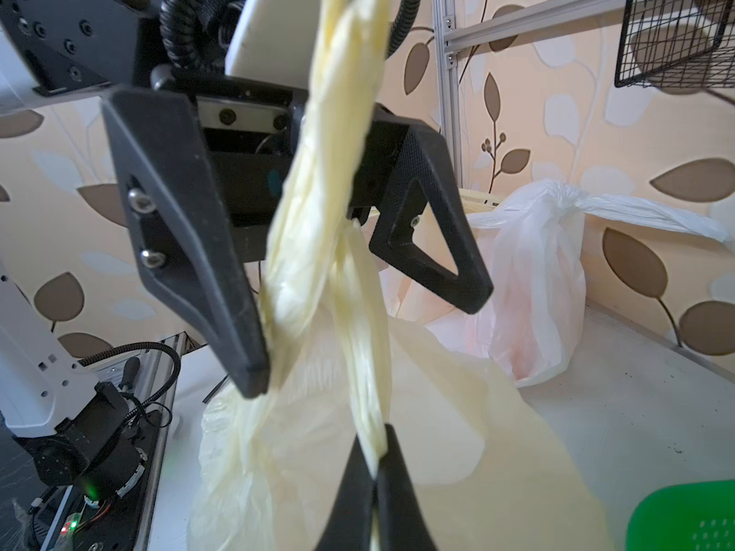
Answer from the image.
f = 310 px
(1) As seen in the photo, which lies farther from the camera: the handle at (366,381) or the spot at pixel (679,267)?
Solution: Probably the spot at pixel (679,267).
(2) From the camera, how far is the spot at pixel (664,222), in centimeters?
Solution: About 35.9 centimeters from the camera.
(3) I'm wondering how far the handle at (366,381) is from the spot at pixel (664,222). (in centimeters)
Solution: Close to 45.0 centimeters.
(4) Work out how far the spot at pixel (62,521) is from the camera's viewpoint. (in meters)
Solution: I'd estimate 0.393 meters.
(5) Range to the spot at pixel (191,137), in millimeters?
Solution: 92 millimeters.
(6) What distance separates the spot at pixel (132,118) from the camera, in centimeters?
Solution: Close to 8.6 centimeters.
